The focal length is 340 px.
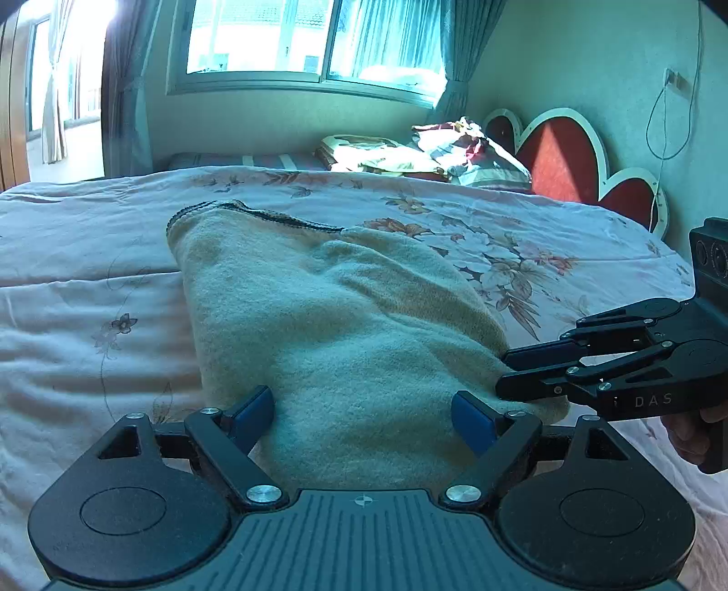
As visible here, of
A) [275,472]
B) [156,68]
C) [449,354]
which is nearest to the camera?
[275,472]

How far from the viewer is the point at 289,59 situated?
61.70 inches

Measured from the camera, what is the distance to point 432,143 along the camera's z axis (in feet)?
5.512

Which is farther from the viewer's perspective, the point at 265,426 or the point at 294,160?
the point at 294,160

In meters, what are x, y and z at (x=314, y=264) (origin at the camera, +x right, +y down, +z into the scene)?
(-0.039, -0.039, 0.262)

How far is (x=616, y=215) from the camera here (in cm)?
85.2

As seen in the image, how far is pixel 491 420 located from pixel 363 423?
5.0 centimetres

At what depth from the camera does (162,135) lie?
143.7 centimetres

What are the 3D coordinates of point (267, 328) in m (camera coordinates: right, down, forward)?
(-0.052, 0.008, 0.179)

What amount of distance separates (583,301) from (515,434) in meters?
0.397

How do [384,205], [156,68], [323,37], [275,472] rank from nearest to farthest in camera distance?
1. [275,472]
2. [384,205]
3. [156,68]
4. [323,37]

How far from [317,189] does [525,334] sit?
36.9 centimetres

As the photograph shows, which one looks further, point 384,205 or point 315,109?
point 315,109

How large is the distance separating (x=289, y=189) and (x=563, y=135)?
1749 mm

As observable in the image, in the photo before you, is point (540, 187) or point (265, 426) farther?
point (540, 187)

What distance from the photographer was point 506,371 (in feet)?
0.631

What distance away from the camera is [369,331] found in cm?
19.6

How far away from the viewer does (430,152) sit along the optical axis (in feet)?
5.487

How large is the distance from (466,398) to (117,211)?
478 millimetres

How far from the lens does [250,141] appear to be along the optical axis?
65.63 inches

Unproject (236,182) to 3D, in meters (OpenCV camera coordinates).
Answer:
(-0.200, -0.206, 0.479)

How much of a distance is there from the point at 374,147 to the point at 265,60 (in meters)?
0.904

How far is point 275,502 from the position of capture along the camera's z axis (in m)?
0.060
